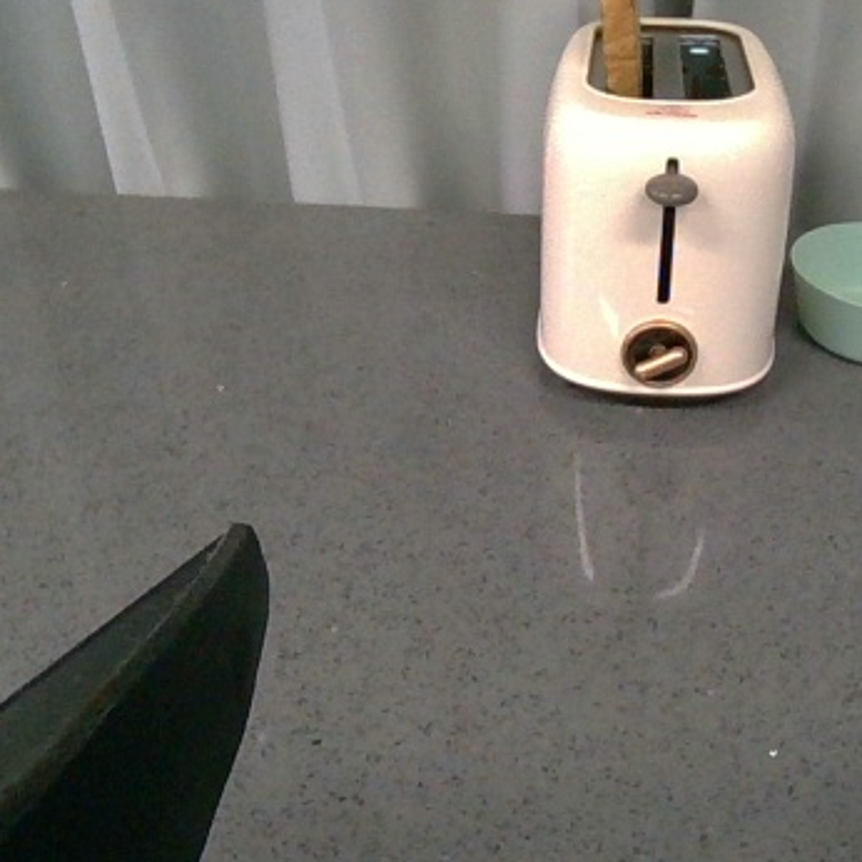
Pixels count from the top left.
Left of the end effector or right of it, where's the cream toaster @ [668, 183]?
From what I can see, right.
50 centimetres forward along the gripper axis — would that still leave it short of the cream toaster @ [668, 183]? True or false?
false
